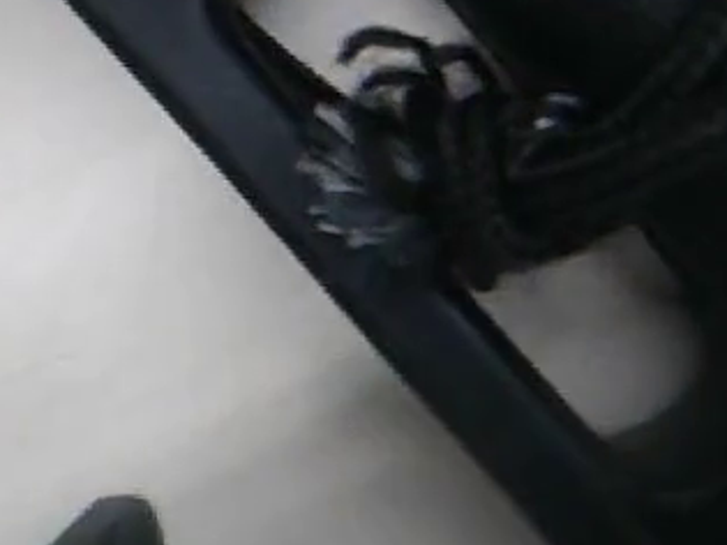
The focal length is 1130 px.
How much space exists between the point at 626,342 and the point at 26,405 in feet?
0.337

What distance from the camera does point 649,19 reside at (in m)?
0.130

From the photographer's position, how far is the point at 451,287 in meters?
0.146

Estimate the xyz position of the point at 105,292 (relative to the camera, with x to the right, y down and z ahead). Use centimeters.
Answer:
(-4.4, 0.3, 19.4)

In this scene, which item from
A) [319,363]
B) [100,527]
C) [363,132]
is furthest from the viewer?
[319,363]

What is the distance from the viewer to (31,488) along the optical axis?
0.197 m

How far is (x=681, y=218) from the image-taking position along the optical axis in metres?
0.140

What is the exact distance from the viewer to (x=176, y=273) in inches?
7.59

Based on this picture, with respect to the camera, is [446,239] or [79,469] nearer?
[446,239]

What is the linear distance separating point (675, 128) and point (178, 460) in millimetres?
105

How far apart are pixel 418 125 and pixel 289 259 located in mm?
57

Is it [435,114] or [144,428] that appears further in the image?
[144,428]

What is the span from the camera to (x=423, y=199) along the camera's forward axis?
0.139m

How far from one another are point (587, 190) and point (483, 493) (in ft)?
0.243

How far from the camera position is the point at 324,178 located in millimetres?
141

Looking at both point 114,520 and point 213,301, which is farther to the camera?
point 213,301

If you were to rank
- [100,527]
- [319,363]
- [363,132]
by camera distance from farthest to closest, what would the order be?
1. [319,363]
2. [363,132]
3. [100,527]

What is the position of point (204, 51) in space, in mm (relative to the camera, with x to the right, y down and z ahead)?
(-20, -28, 144)

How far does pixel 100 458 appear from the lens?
0.195m

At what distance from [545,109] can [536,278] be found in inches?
2.14

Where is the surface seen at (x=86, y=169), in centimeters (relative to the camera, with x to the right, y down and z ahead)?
(-4.7, -1.7, 19.3)

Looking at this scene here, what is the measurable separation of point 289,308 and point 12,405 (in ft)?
0.169

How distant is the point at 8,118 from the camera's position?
0.635 ft
